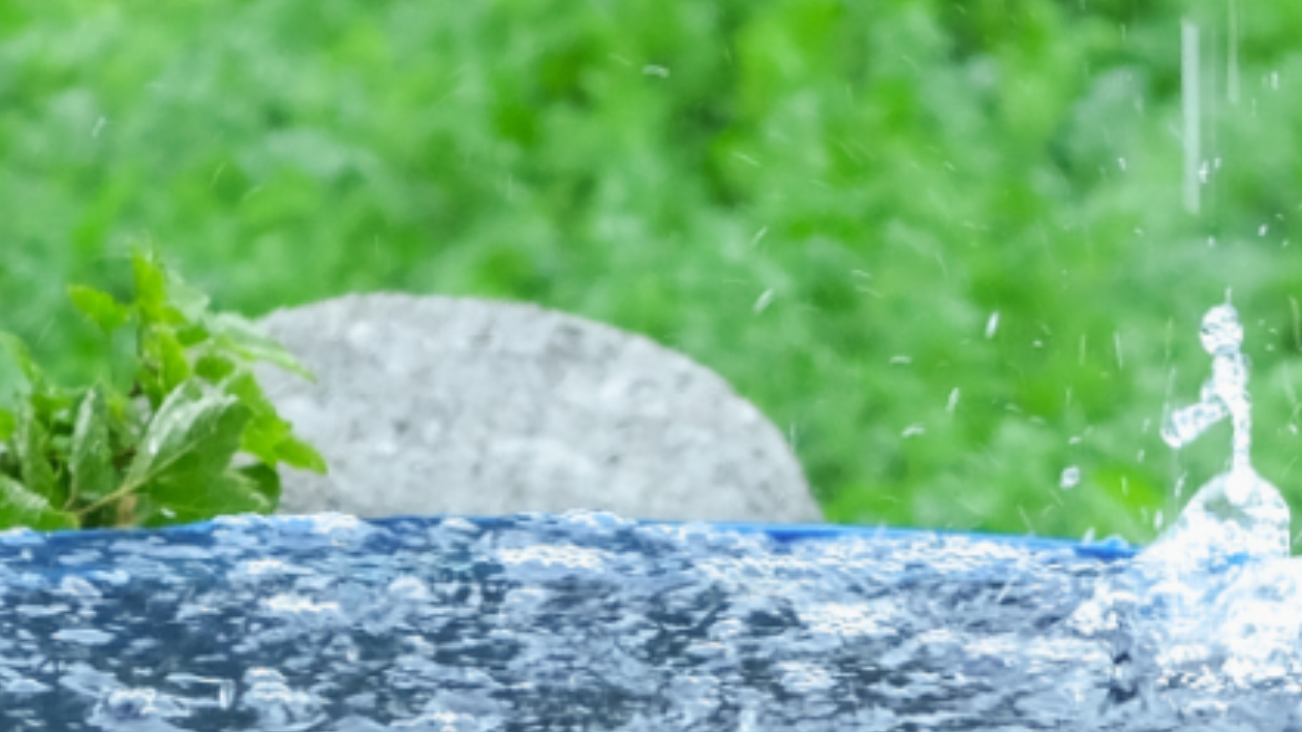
estimated depth of the gray stone (centimeters) = 356
nearer the camera, the spot at column 798, row 296 or the spot at column 1191, row 649 = spot at column 1191, row 649
the spot at column 947, row 327 depth (from camera) (centimeters) = 511
distance from camera to the spot at column 649, row 401 (centimeters) = 359
the gray stone @ column 519, row 417–the spot at column 1191, row 649 distance (centimeters) = 88
